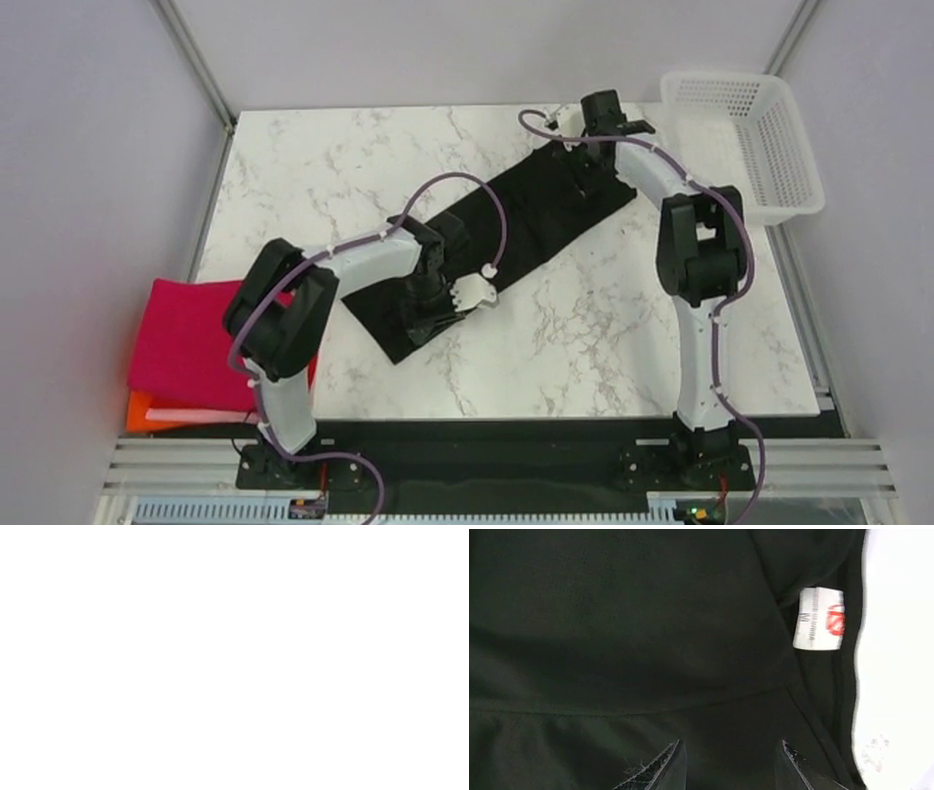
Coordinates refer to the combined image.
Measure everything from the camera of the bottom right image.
What is the distance that the fingertips are from the white label @ x=820, y=617? A rough figure will do.
9 centimetres
